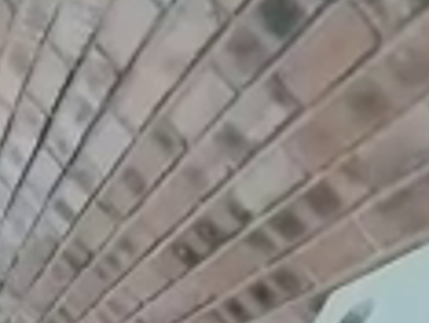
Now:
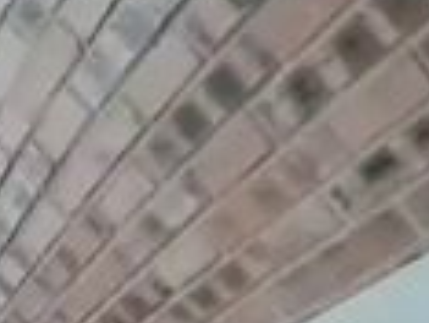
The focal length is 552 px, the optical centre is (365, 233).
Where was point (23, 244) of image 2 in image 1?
[86, 164]
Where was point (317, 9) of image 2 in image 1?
out of view
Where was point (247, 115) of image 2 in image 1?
[350, 3]
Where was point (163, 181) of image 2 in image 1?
[245, 87]
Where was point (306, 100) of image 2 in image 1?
out of view
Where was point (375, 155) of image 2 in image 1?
out of view
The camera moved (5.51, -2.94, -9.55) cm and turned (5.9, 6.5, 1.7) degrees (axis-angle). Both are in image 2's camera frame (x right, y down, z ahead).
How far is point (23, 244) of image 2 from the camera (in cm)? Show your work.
In image 1: (86, 164)
Lens distortion: too large to triangulate
Depth by eye ≈ 82.7 cm
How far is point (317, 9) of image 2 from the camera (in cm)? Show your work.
In image 1: out of view, so can't triangulate
Depth by eye ≈ 52.4 cm
